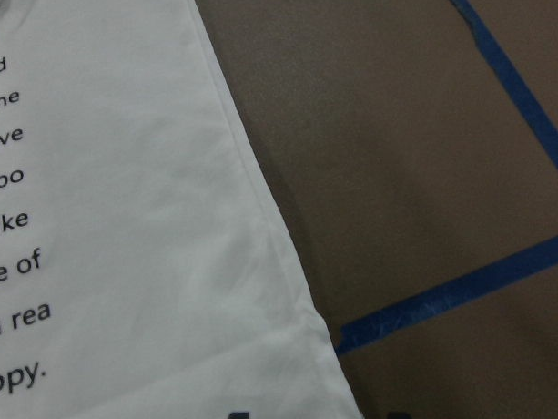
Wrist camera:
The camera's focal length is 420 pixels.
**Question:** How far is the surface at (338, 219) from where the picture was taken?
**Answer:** 18.1cm.

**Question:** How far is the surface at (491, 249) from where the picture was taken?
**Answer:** 17.2cm.

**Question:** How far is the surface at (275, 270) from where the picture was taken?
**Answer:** 17.3cm.

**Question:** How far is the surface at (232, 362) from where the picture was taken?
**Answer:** 16.4cm.

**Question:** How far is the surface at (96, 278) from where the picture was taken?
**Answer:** 18.1cm.

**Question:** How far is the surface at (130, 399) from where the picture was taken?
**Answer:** 16.4cm.

